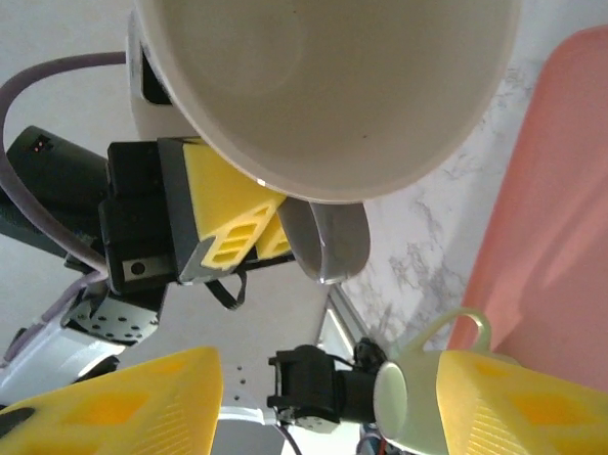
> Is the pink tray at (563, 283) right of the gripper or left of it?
Right.
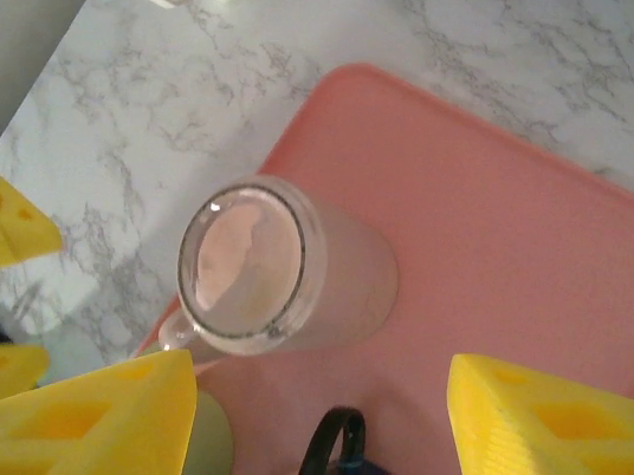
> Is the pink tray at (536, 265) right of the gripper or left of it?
Right.
